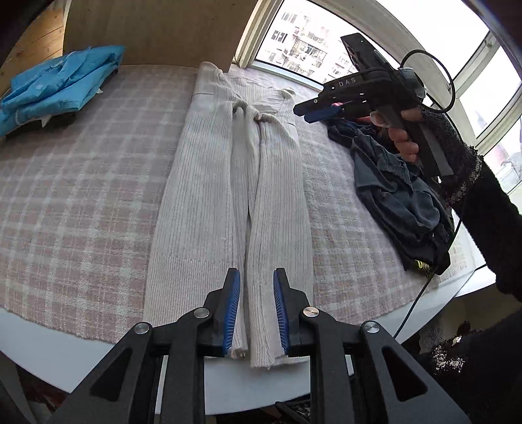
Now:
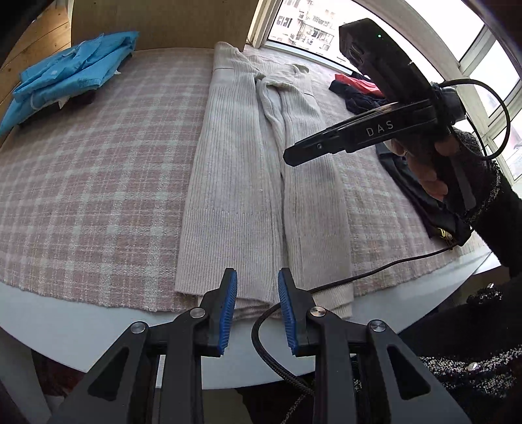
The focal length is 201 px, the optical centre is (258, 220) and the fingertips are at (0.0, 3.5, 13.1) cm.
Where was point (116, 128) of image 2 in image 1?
[92, 156]
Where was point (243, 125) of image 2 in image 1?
[214, 162]
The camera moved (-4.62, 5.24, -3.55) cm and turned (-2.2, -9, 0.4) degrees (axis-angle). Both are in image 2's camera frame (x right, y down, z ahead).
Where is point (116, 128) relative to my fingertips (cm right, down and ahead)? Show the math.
In image 1: (92, 156)
Lens distortion: too large to triangulate
Depth by eye ≈ 19.4 cm
Right of the camera ≈ -18.5 cm
Down from the camera ≈ -12.2 cm
From the fingertips = (right, down, depth) - fingertips = (-18.5, -12.2, 19.4) - (0.0, 3.5, 13.1) = (-18.5, -15.7, 6.3) cm
Between the fingers? no
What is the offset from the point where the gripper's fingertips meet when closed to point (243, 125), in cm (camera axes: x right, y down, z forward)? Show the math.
In image 1: (214, 162)
Lens distortion: too large to triangulate
Depth by eye ≈ 22.2 cm
Right of the camera ≈ -1.8 cm
Down from the camera ≈ -11.5 cm
From the fingertips = (right, down, depth) - fingertips = (-1.8, -11.5, 22.2) - (0.0, 3.5, 13.1) = (-1.8, -15.0, 9.1) cm
Between the fingers? no
